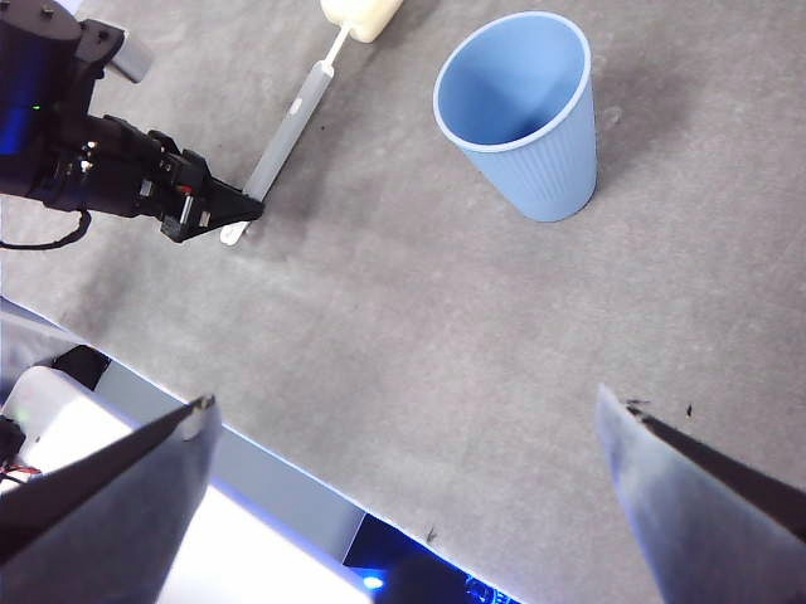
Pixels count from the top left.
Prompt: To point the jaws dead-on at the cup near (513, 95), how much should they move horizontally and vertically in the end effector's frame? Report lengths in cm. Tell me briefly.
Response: You'd move 6.2 cm right and 6.4 cm up.

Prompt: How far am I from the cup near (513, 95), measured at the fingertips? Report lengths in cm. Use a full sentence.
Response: The cup near (513, 95) is located 27.1 cm from the end effector's fingertips.

